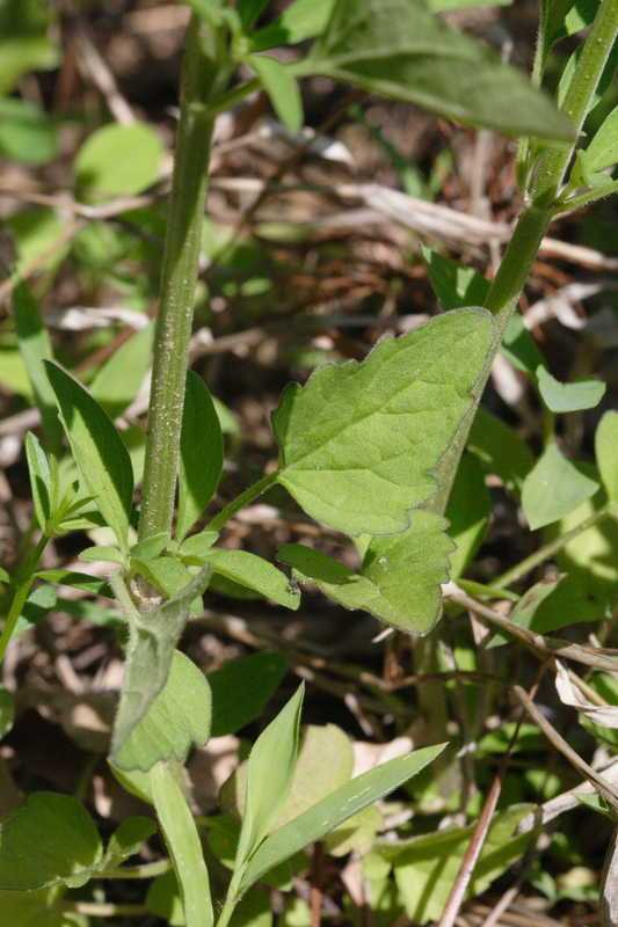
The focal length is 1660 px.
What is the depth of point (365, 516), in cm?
30.8
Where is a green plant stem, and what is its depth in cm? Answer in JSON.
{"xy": [181, 271], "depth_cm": 29.1}
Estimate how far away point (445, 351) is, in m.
0.306
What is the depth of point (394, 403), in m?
0.310
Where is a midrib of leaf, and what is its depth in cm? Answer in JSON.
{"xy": [375, 410], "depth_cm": 31.1}
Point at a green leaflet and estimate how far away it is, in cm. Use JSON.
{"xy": [382, 424], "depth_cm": 31.1}
